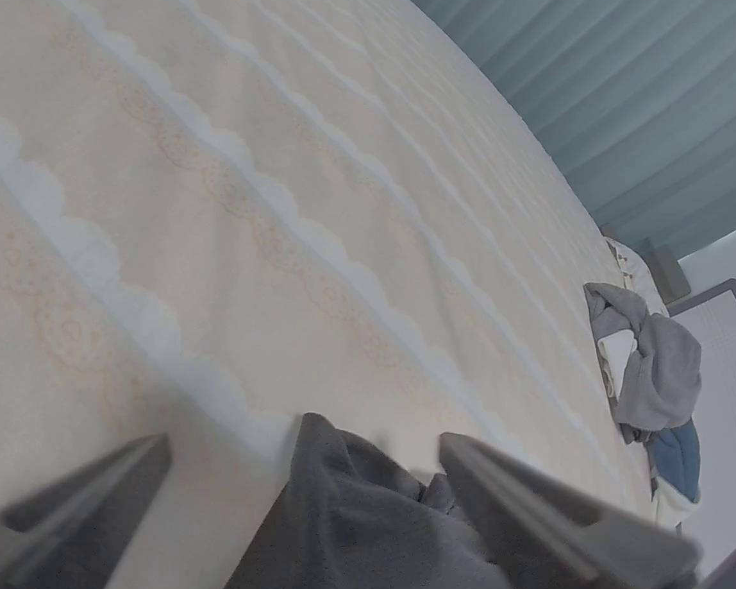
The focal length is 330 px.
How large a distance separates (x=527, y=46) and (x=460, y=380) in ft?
4.73

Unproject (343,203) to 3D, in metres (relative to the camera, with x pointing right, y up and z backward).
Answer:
(-0.011, 0.046, -0.166)

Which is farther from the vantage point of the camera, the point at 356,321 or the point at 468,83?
the point at 468,83

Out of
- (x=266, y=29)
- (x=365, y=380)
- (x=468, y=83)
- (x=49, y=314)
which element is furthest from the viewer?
(x=468, y=83)

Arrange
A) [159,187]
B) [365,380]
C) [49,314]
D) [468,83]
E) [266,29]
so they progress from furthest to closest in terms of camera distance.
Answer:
[468,83]
[266,29]
[365,380]
[159,187]
[49,314]

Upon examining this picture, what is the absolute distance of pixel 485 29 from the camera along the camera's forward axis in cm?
106.0

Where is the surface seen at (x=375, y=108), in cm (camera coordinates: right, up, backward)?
(1.0, 14.3, -23.9)

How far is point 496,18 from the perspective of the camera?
40.15 inches

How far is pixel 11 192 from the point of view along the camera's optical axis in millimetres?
63

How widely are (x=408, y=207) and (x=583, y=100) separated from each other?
142.3 cm

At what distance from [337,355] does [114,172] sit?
4.22 inches

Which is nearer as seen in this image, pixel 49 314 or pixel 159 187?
pixel 49 314

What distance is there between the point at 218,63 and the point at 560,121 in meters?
1.48

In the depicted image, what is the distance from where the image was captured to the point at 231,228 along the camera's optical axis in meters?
0.12

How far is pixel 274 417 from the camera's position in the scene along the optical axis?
10.1 centimetres

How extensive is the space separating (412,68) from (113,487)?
1.548ft

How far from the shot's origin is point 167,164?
10.6 cm

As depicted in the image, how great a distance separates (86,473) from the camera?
55 mm

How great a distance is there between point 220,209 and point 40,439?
96 mm

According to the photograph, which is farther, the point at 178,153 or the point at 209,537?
the point at 178,153

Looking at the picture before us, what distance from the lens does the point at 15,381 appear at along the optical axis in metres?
0.05

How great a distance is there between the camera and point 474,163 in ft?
1.13

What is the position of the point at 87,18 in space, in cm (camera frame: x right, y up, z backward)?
(-13.4, 14.2, -9.7)
